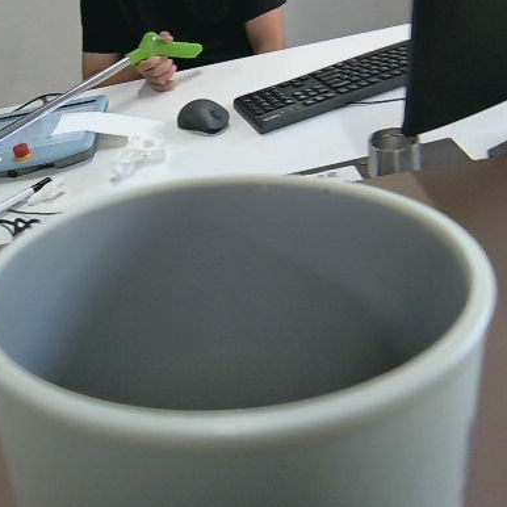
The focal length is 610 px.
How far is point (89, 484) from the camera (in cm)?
10.0
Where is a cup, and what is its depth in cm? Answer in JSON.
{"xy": [392, 150], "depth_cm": 69.0}
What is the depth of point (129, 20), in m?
1.41
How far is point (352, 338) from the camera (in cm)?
16.7
